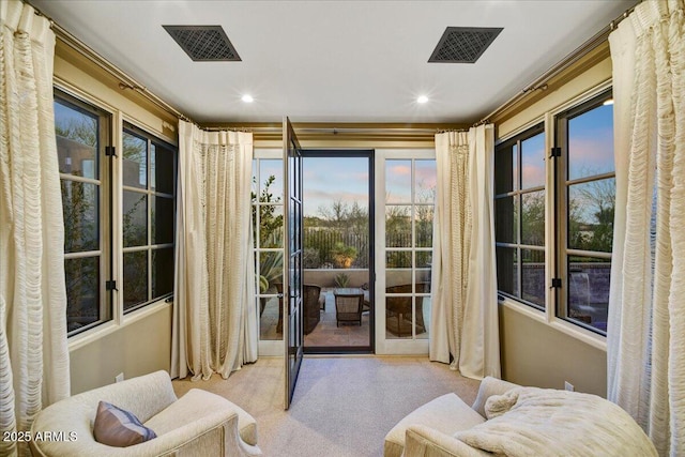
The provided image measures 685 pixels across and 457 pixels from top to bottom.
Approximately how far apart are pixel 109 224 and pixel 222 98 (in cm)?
134

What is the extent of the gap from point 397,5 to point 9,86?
183 centimetres

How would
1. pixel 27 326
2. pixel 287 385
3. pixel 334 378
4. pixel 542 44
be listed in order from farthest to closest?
1. pixel 334 378
2. pixel 287 385
3. pixel 542 44
4. pixel 27 326

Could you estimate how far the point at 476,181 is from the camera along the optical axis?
271 cm

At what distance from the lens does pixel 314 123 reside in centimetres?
294

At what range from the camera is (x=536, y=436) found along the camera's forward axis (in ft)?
3.15

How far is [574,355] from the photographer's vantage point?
1.83 meters

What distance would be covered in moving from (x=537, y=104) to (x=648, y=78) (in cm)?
99

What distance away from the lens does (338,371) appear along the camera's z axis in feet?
9.11

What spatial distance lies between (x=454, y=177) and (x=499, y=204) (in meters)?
0.53

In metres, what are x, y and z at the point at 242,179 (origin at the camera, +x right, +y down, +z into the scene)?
(-0.99, -0.49, 2.78)

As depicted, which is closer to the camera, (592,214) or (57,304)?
(57,304)

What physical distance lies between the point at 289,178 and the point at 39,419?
6.06 feet

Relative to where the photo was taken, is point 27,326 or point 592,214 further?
point 592,214

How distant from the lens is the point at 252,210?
2.93 meters

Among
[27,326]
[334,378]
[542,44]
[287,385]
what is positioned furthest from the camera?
[334,378]

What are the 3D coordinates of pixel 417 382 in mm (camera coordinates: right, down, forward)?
(694, 1417, 2568)

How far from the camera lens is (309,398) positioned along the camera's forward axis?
2.34m

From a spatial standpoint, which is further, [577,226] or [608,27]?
[577,226]

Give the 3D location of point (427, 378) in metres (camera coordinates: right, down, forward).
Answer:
(0.80, 1.42, 2.64)

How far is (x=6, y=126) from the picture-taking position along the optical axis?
1237mm

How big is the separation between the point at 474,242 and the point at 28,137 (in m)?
3.13

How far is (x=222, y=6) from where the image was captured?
1.42m
